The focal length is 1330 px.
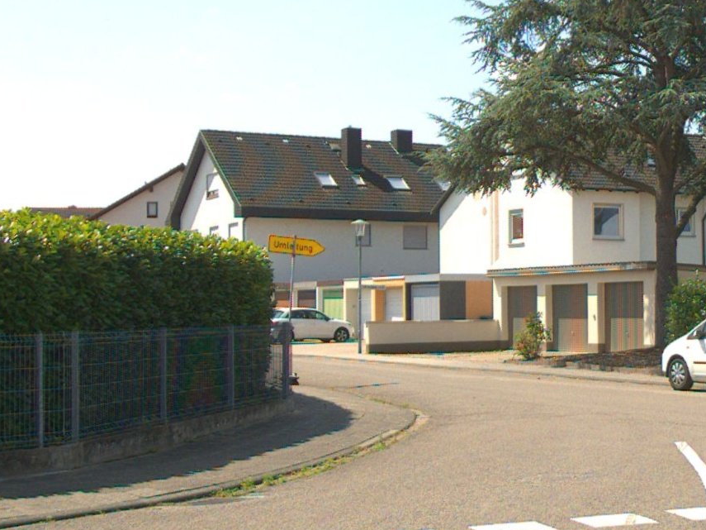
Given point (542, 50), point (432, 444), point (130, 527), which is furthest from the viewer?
point (542, 50)

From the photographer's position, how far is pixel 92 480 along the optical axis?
42.3ft

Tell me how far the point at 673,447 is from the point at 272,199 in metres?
57.4

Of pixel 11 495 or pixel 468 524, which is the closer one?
pixel 468 524

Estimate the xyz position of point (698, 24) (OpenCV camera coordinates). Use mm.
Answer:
(9025, -6030, 34205)

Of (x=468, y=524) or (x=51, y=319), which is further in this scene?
(x=51, y=319)

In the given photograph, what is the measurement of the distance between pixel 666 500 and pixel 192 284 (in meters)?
8.39

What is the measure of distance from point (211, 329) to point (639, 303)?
81.7 feet

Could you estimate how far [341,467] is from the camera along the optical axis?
14.3 m

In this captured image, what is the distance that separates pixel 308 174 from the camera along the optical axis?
73.9m

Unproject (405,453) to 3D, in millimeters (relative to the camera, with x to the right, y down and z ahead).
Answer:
(584, 1995, 14862)

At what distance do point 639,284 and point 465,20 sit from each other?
9.45 metres

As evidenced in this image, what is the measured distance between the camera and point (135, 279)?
51.0 ft

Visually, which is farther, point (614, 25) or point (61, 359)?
point (614, 25)

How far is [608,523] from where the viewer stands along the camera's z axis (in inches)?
352

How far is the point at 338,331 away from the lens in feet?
184

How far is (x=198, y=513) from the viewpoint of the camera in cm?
1078

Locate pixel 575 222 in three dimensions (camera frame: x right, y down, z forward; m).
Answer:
(8.90, -1.63, 53.02)

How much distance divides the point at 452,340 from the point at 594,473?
34.2 meters

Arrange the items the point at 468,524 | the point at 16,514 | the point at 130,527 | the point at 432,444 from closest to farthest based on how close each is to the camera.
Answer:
the point at 468,524
the point at 130,527
the point at 16,514
the point at 432,444

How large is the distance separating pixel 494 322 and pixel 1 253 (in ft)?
114

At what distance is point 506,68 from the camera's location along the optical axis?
37.9 metres

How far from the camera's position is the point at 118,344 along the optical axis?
1500 cm
